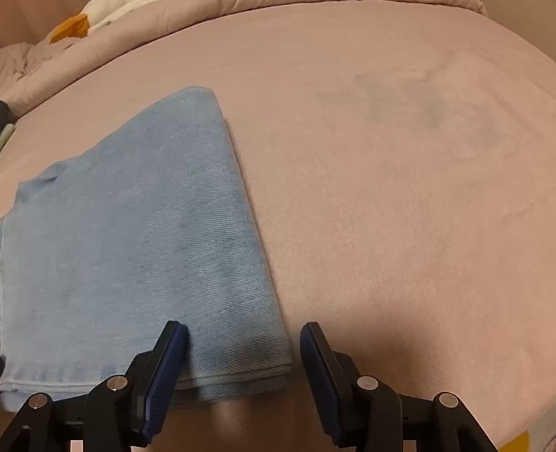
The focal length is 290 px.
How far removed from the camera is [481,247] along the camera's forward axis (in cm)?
12.4

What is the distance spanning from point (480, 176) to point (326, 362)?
0.510ft

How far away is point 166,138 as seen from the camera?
0.158 m

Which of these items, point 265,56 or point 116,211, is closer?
point 116,211

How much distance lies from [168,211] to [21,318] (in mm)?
127

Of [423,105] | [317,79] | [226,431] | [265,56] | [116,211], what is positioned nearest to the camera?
[226,431]

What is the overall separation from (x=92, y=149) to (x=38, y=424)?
0.185 metres

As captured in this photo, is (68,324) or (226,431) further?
(68,324)

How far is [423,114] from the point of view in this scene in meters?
0.189

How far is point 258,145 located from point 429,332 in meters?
0.151

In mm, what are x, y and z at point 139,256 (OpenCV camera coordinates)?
(-68, 14, 128)

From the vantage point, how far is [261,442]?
0.298 feet

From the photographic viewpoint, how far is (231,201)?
0.133 m

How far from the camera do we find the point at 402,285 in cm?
12.0

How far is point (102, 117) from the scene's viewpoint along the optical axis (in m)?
0.275

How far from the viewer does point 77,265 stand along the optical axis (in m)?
0.133

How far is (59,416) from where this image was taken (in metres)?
0.048

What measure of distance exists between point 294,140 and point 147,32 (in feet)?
1.606

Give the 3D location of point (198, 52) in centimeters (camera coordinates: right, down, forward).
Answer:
(-10.2, -24.6, 33.5)

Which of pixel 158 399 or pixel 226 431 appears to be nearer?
pixel 158 399

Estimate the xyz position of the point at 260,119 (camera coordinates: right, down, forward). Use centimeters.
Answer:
(-1.2, -8.1, 20.5)

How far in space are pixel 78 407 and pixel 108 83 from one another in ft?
1.498

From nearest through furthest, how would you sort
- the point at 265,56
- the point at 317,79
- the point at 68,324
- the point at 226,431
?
the point at 226,431, the point at 68,324, the point at 317,79, the point at 265,56
